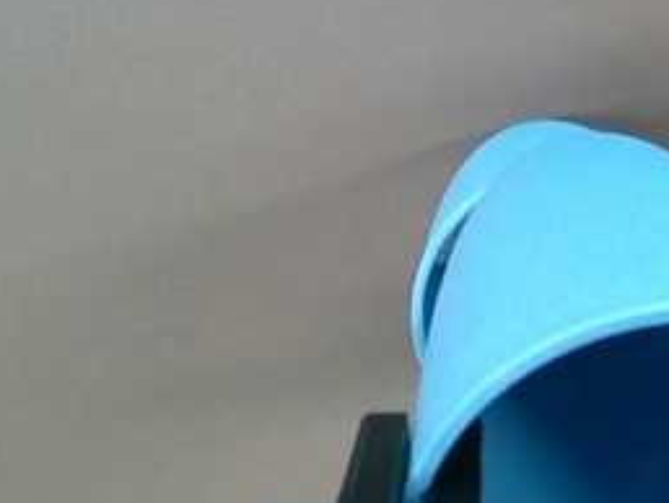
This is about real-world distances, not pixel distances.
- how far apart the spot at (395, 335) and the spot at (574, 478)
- Roughly 16.4cm in a straight line.
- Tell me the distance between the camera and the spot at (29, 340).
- I'd say 38.9cm.
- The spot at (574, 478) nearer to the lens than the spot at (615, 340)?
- Yes
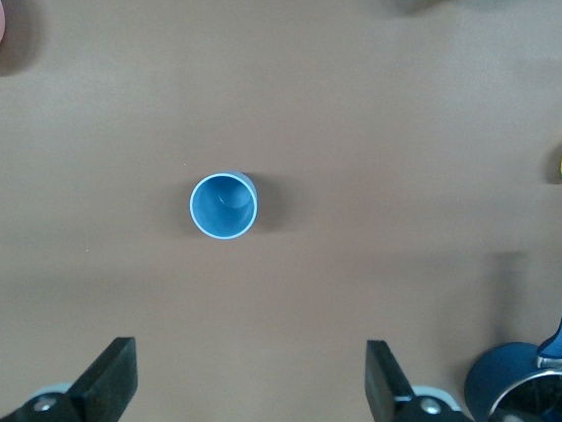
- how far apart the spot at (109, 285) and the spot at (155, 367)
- Roughly 15.3cm in a straight line.
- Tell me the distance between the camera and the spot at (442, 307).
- I'd say 59.6cm.
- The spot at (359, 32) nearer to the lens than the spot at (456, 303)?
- Yes
